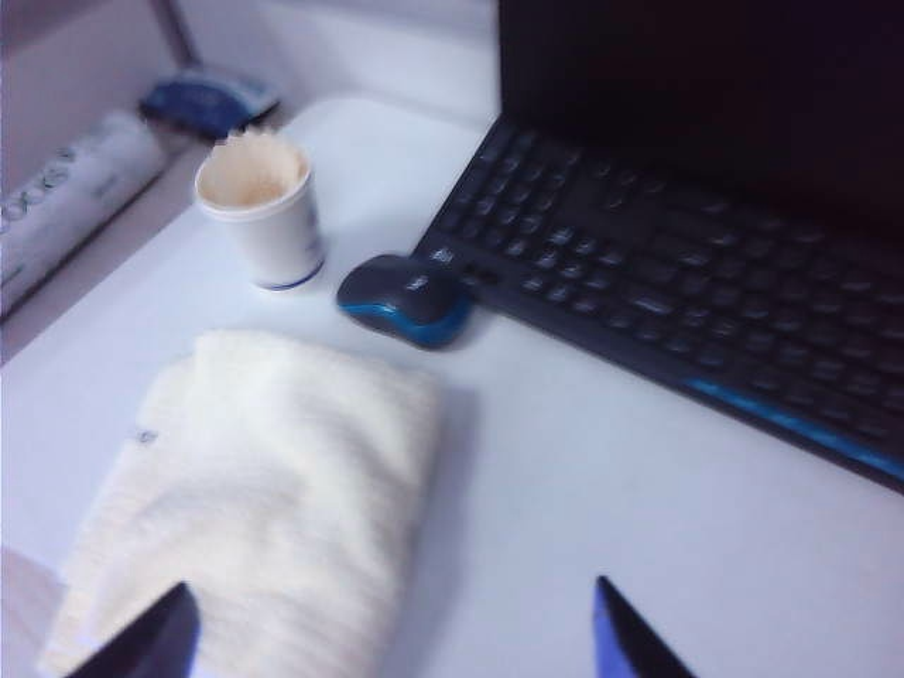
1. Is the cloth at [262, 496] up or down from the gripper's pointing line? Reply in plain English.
In gripper coordinates, the vertical direction toward the cloth at [262, 496] is down.
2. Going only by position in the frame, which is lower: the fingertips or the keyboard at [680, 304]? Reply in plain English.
In the frame, the fingertips appear lower than the keyboard at [680, 304].
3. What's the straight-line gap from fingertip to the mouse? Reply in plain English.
The mouse sits 12.6 inches from the gripper's fingertips.
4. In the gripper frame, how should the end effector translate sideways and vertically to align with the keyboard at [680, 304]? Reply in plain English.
The in-plane displacement from the gripper axis to the keyboard at [680, 304] amounts to 5.5 inches right and 4.3 inches down.
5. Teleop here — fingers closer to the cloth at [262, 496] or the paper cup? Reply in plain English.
The hand is nearer to either the cloth or the paper cup, and that one is the cloth.
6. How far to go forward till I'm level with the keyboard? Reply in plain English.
In the pointing direction, the distance still to close between the jaws and the keyboard is 11.4 inches.
